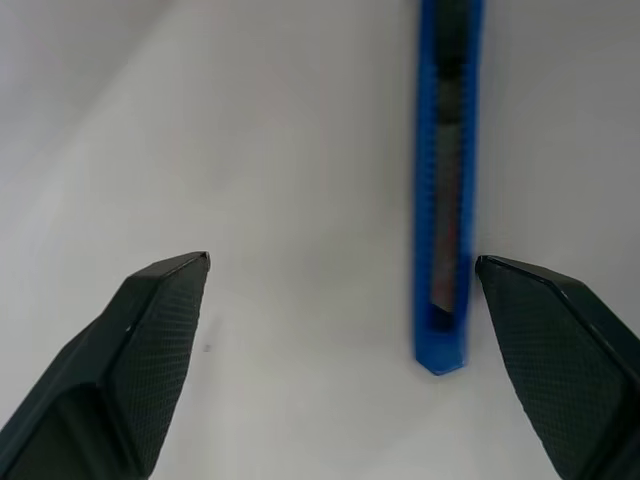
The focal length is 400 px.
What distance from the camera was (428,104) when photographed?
0.324 feet

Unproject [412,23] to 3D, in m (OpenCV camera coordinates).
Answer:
(0.024, -0.056, 0.100)

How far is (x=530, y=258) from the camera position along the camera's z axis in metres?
0.090

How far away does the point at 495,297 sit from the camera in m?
0.093

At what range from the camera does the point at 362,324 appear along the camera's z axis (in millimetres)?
106

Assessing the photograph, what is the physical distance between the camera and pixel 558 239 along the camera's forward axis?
88 mm

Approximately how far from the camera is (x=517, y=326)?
0.270ft

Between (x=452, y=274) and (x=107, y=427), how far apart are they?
0.259ft

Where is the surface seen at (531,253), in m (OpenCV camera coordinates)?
(0.049, 0.003, 0.090)

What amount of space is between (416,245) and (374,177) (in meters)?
0.021

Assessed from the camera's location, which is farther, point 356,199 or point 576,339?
point 356,199

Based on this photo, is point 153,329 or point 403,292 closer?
point 153,329

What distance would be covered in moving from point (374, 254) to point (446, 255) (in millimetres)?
18

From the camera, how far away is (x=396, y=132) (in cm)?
10.1

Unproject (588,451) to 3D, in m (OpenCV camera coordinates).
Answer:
(0.043, 0.034, 0.063)

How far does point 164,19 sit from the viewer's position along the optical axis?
12.8 cm

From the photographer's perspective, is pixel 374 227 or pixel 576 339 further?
pixel 374 227

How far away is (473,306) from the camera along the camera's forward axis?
96mm

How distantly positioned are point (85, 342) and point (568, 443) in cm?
8.2

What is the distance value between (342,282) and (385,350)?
0.021 meters

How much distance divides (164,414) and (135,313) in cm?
2.3
